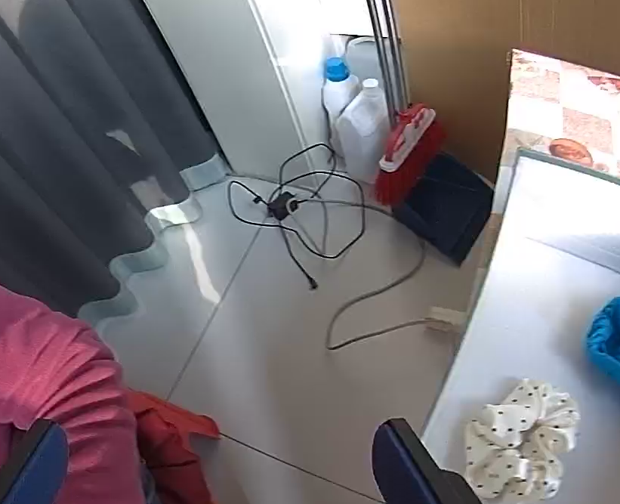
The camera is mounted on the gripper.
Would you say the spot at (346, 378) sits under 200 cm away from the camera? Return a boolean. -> true
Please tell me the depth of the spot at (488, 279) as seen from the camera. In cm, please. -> 27.1 cm
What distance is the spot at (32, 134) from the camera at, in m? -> 0.788 m
